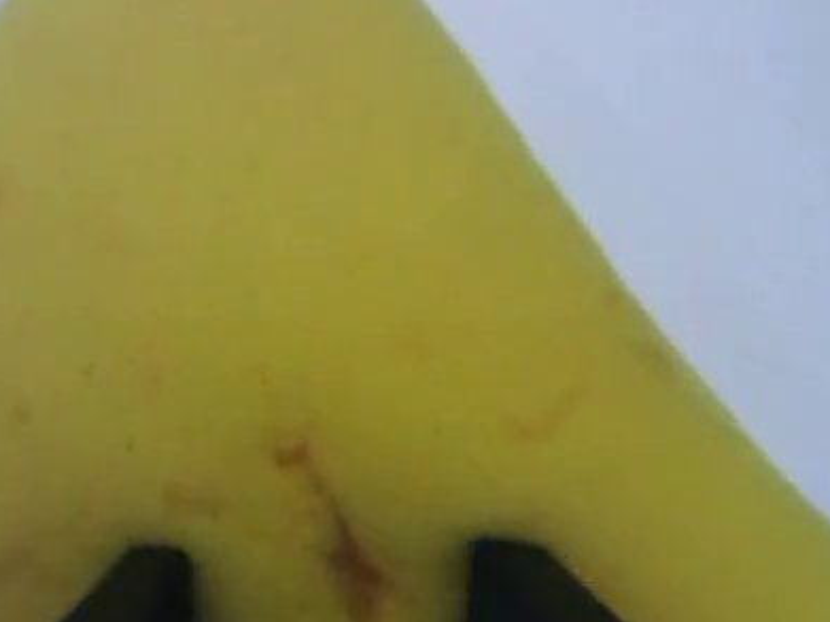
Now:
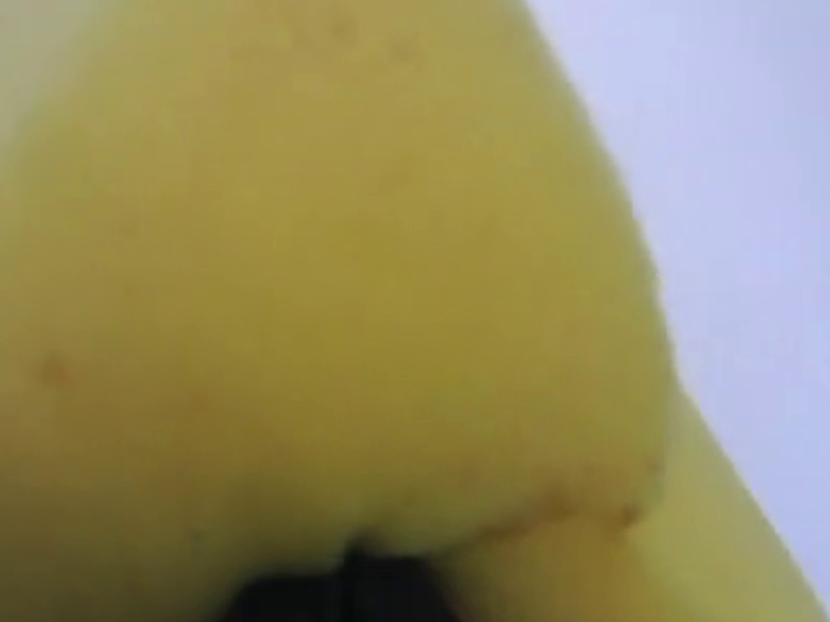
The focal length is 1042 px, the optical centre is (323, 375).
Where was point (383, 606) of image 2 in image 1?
on the gripper
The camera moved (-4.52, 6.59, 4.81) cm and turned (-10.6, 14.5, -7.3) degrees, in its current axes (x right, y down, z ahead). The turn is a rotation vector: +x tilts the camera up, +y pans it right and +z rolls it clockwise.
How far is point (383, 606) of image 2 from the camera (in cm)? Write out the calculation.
Same point in image 1: it moves with the camera, so can't triangulate
Estimated depth ≈ 9.7 cm
